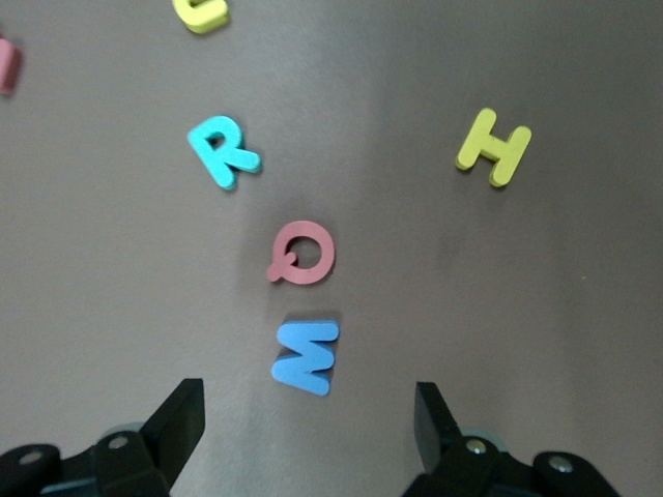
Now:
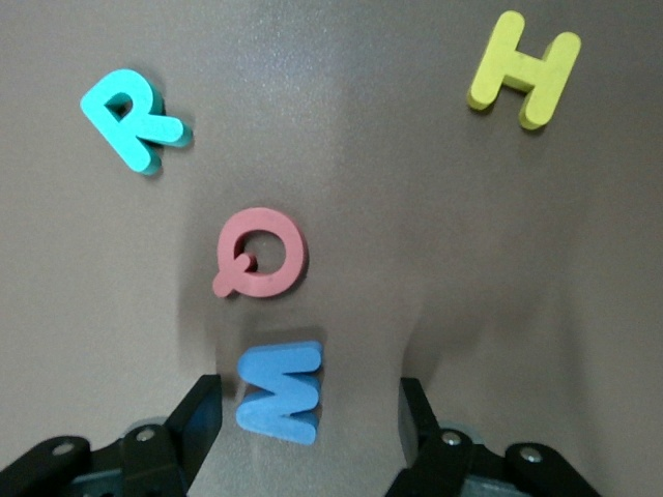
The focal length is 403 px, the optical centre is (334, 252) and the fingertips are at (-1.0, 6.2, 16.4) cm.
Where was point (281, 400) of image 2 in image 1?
[306, 360]
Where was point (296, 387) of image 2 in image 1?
[318, 352]
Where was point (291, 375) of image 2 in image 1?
[315, 342]
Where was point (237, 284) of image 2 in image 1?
[284, 273]
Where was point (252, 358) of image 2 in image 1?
[288, 328]
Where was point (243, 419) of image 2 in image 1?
[277, 373]
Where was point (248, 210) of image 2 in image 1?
[297, 222]
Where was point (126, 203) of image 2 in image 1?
[209, 208]
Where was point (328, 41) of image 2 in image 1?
[364, 112]
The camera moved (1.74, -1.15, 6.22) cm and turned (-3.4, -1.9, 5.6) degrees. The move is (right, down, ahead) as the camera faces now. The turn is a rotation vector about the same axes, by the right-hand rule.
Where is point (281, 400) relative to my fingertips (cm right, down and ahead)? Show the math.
Same point in image 1: (306, 360)
Lens distortion: small
With the camera's turn undone = (306, 360) rotated by (3.4, 1.9, -5.6) degrees = (329, 336)
Parallax in y = 336 - 400 = -64 px
Pixels from centre = 336 - 252 = 84 px
Depth = (focal length × move down - pixels from centre × move ahead) / parallax = (403 × (-1.15) - 84 × 6.22) / (-64) = (-463.45 - 522.48) / (-64) = -985.93 / (-64) = 15.4 cm
Right of the camera = (x - centre x) × depth / focal length = (281 - 334) × 15.4 / 403 = -2.0 cm
Down from the camera = (y - centre y) × depth / focal length = (400 - 252) × 15.4 / 403 = 5.7 cm
From the fingertips = (right, down, depth) - fingertips = (-2.0, 5.7, 15.4) - (-1.0, 6.2, 16.4) = (-1.0, -0.5, -1.0) cm
Between the fingers? yes
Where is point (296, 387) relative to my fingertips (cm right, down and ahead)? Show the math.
Same point in image 1: (318, 352)
Lens distortion: small
With the camera's turn undone = (318, 352) rotated by (3.4, 1.9, -5.6) degrees = (340, 327)
Parallax in y = 327 - 387 = -60 px
Pixels from centre = 327 - 252 = 75 px
Depth = (focal length × move down - pixels from centre × move ahead) / parallax = (403 × (-1.15) - 75 × 6.22) / (-60) = (-463.45 - 466.5) / (-60) = -929.95 / (-60) = 15.5 cm
Right of the camera = (x - centre x) × depth / focal length = (296 - 334) × 15.5 / 403 = -1.5 cm
Down from the camera = (y - centre y) × depth / focal length = (387 - 252) × 15.5 / 403 = 5.2 cm
From the fingertips = (right, down, depth) - fingertips = (-1.5, 5.2, 15.5) - (-1.0, 6.2, 16.4) = (-0.5, -1.0, -0.9) cm
Between the fingers? maybe
